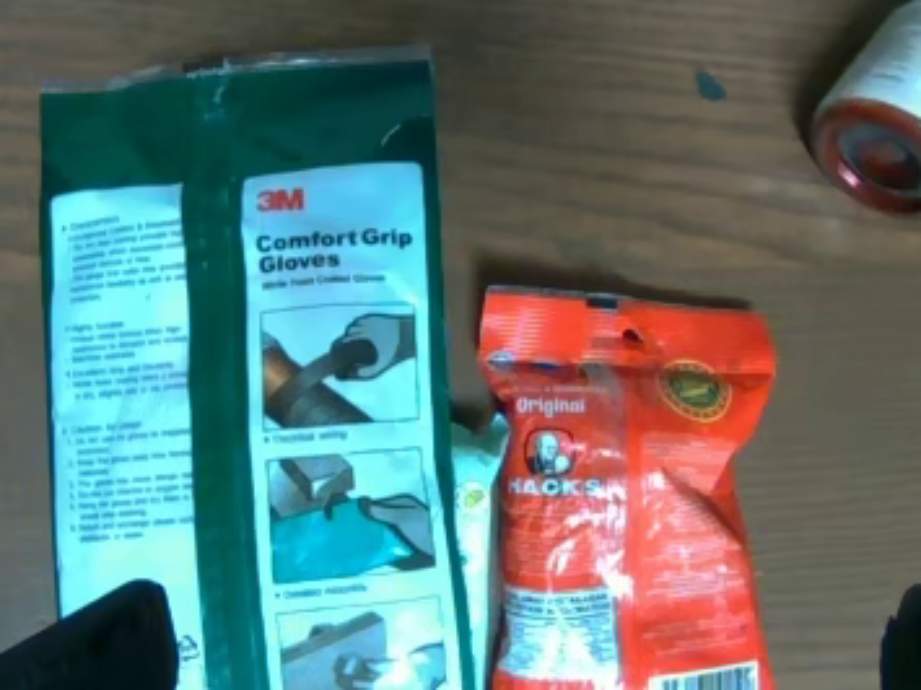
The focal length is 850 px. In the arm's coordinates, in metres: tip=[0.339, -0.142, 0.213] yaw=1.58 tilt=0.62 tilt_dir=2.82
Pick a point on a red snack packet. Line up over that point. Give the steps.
Red snack packet: at (626, 512)
Where the gripper would land: (394, 506)
Gap right in the picture: about 0.081 m
Gap up in the picture: about -0.004 m
Picture right, in the arm's axes = (cos(yaw), sin(yaw)) = (cos(1.58), sin(1.58)) = (-0.009, 1.000)
Picture up, in the arm's axes = (-sin(yaw), cos(yaw)) = (-1.000, -0.009)
Move = gap right * picture right + gap up * picture up = 0.081 * (-0.009, 1.000) + (-0.004) * (-1.000, -0.009) = (0.003, 0.081) m
Target = tip + move = (0.339, -0.142) + (0.003, 0.081) = (0.342, -0.061) m
Length of the move = sqrt(0.003^2 + 0.081^2) = 0.081 m
Lined up to begin with (within 0.02 m)? 0.081 >= 0.02, so no
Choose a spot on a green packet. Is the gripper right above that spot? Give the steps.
Green packet: at (325, 385)
Where the gripper would land: (394, 506)
Gap right in the picture: about -0.023 m
Gap up in the picture: about 0.038 m
Picture right, in the arm's axes = (cos(yaw), sin(yaw)) = (cos(1.58), sin(1.58)) = (-0.009, 1.000)
Picture up, in the arm's axes = (-sin(yaw), cos(yaw)) = (-1.000, -0.009)
Move = gap right * picture right + gap up * picture up = -0.023 * (-0.009, 1.000) + 0.038 * (-1.000, -0.009) = (-0.038, -0.023) m
Target = tip + move = (0.339, -0.142) + (-0.038, -0.023) = (0.301, -0.165) m
Length of the move = sqrt((-0.038)^2 + (-0.023)^2) = 0.044 m
Lined up (within 0.02 m)? 0.044 >= 0.02, so no
